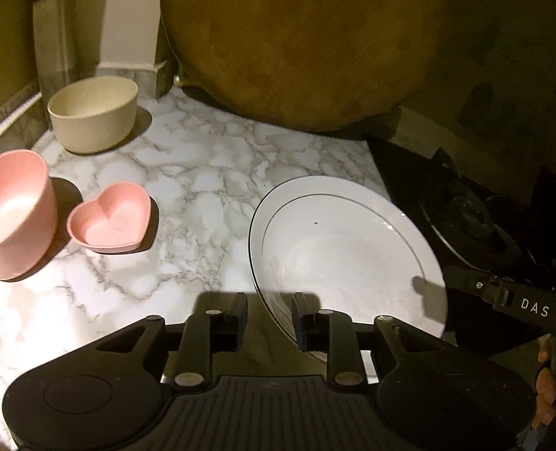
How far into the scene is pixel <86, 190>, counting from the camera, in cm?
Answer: That's 22.4 cm.
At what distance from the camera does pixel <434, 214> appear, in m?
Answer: 0.351 m or so.
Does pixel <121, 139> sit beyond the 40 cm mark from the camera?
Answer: nope
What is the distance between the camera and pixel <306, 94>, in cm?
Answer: About 34.8 cm from the camera.
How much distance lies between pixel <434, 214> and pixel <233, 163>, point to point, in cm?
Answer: Roughly 28.6 cm in a straight line.
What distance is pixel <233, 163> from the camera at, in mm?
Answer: The camera is 311 mm from pixel <233, 163>.
